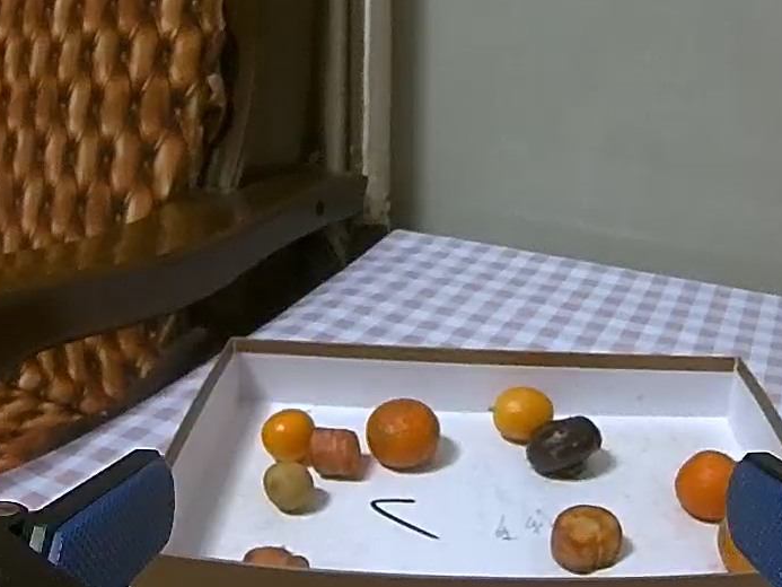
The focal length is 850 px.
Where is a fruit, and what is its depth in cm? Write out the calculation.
Pixel: (400, 430)
Endpoints: (367, 434), (439, 434)
Span in pixels = 439 - 367 = 72 px
Physical span: about 4.0 cm
Distance from the camera = focal length * physical span / span in pixels = 850 * 4.0 / 72 = 47.2 cm
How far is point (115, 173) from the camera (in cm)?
77.3
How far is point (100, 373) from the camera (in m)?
0.794
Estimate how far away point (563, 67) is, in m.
0.812
